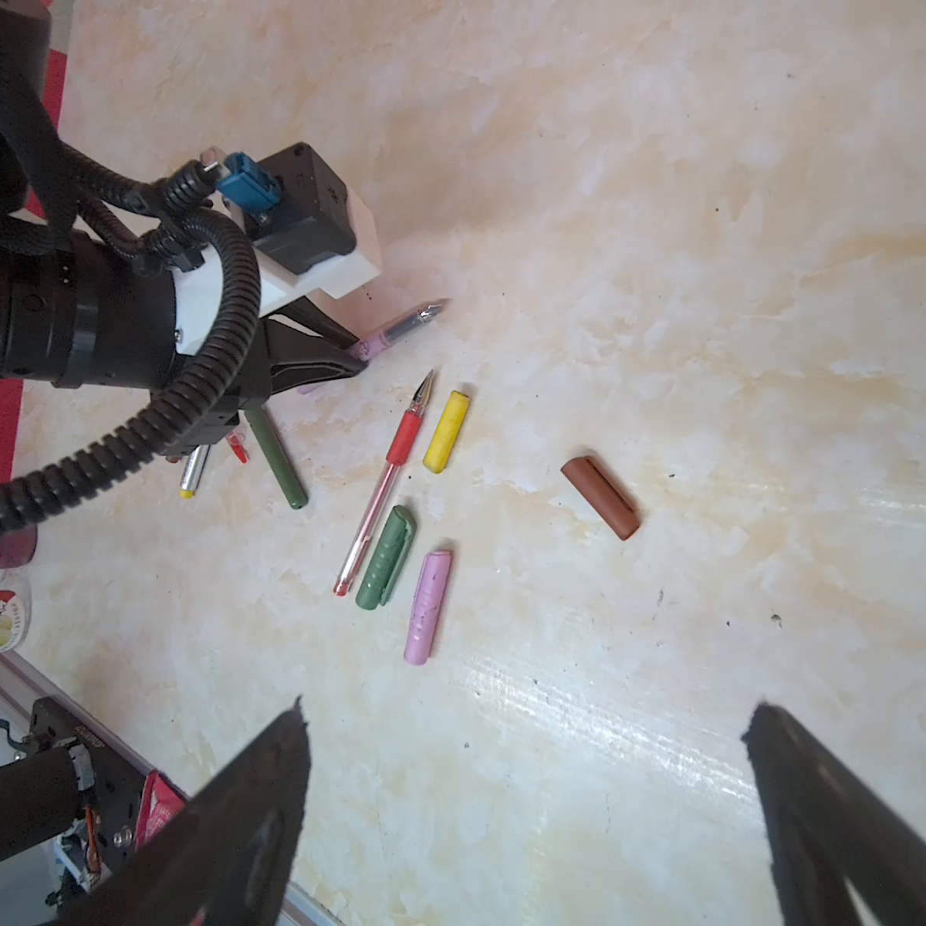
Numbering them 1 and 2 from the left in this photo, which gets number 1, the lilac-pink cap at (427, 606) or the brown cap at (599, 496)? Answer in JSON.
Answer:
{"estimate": "the lilac-pink cap"}
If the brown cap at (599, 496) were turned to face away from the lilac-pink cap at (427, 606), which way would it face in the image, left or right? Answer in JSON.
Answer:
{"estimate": "right"}
